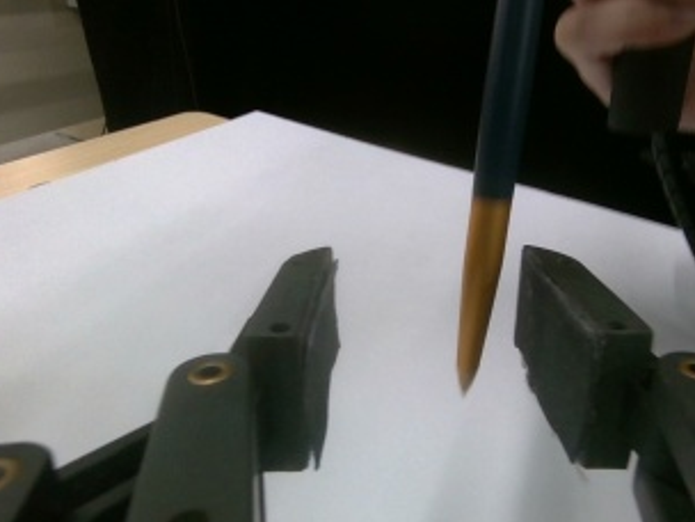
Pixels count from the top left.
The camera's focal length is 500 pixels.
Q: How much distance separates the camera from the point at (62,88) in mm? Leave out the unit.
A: 1599
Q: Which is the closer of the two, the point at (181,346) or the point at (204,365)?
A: point at (204,365)
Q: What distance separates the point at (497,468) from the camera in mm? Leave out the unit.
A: 221
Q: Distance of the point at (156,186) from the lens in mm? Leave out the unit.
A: 423
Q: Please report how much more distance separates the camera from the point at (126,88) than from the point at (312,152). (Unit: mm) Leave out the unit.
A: 805
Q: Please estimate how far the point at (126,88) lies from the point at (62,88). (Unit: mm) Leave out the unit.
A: 433
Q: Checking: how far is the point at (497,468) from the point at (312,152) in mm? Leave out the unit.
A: 374
